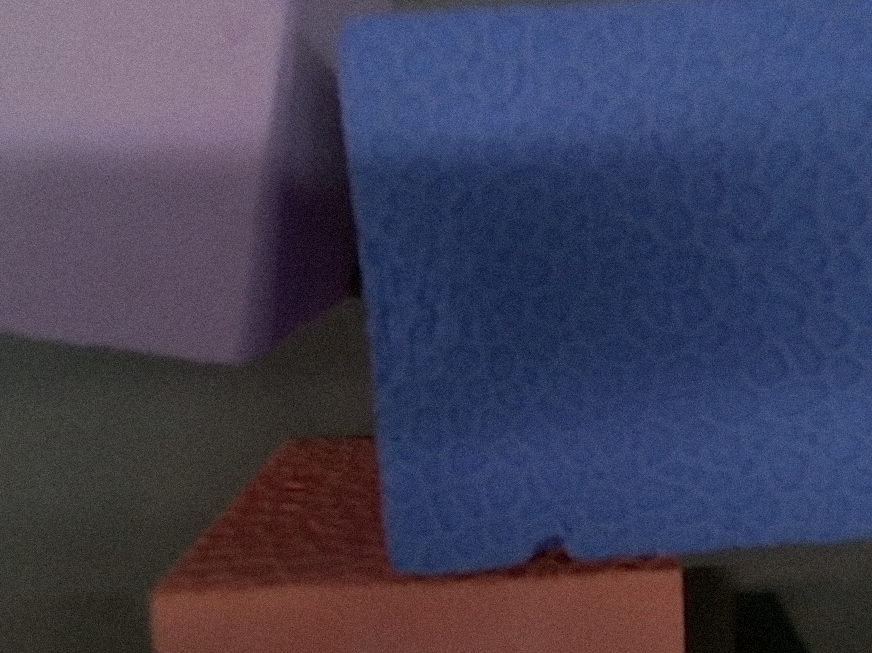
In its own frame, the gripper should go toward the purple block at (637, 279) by 0.019 metres right and 0.070 metres up.
